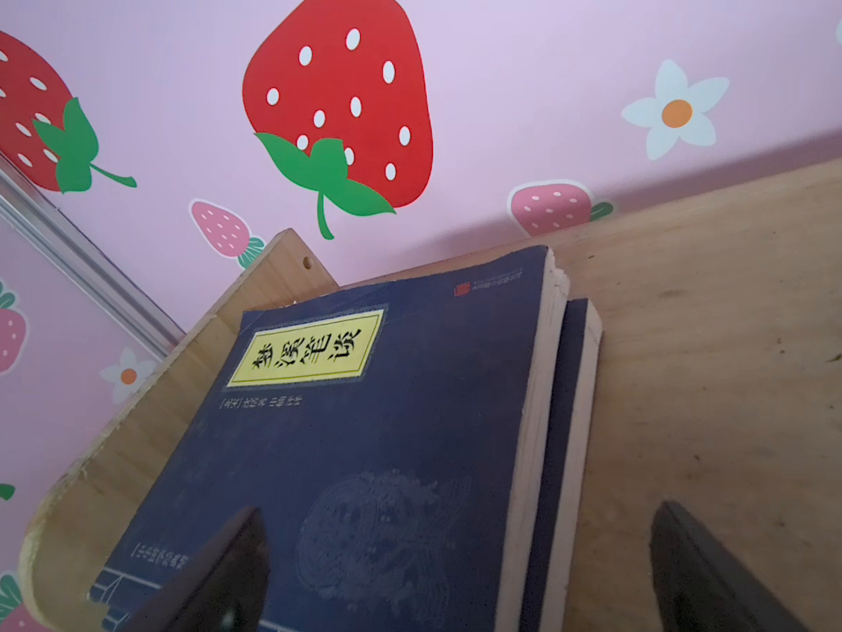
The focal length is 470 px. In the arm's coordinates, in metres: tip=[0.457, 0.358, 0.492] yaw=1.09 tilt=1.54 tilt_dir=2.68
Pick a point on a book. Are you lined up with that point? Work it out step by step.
Book: pixel (376, 411)
Going straight down, the gripper lands at: (522, 614)
Gap right in the image: about -0.040 m
Gap up in the image: about 0.065 m
Image right, in the arm's axes = (cos(yaw), sin(yaw)) = (cos(1.09), sin(1.09)) = (0.462, 0.887)
Image up, in the arm's axes = (-sin(yaw), cos(yaw)) = (-0.887, 0.462)
Move = gap right * image right + gap up * image up = -0.040 * (0.462, 0.887) + 0.065 * (-0.887, 0.462) = (-0.076, -0.005) m
New position = tip + move = (0.457, 0.358) + (-0.076, -0.005) = (0.381, 0.353) m
Distance to move = sqrt((-0.076)^2 + (-0.005)^2) = 0.076 m
Lined up (within 0.02 m)? 0.076 >= 0.02, so no
